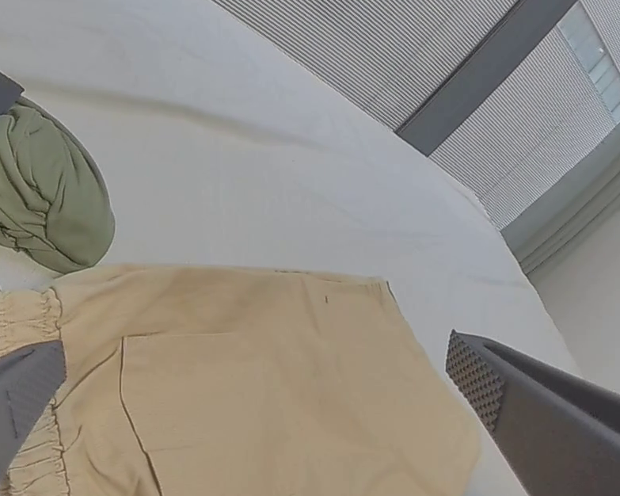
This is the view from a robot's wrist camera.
**Question:** What is the distance between the camera and the surface at (x=142, y=66)? Roughly is fine. Reply in plain English.
**Answer:** Measured from the camera, the surface at (x=142, y=66) is 467 millimetres away.

**Question:** Figure out the depth difference between the surface at (x=350, y=82) and the closer surface at (x=180, y=69)
Roughly is fine. Reply in plain English.
**Answer:** Measured from the camera, the surface at (x=350, y=82) sits behind the surface at (x=180, y=69) by 835 millimetres.

**Question:** What's the additional depth of the surface at (x=579, y=1) compared with the surface at (x=423, y=453)? Roughly is fine. Reply in plain English.
**Answer:** In this image, the surface at (x=579, y=1) is behind the surface at (x=423, y=453) by roughly 816 millimetres.

**Question:** For this image, determine the depth of the surface at (x=299, y=72). Roughly is fine. Reply in plain English.
**Answer:** Measured from the camera, the surface at (x=299, y=72) is 1048 millimetres away.

**Question:** If you stretched a string from the surface at (x=579, y=1) straight to the surface at (x=182, y=234), how long would it be? Roughly is fine. Reply in plain English.
**Answer:** The Euclidean distance from the surface at (x=579, y=1) to the surface at (x=182, y=234) measures 1652 millimetres.

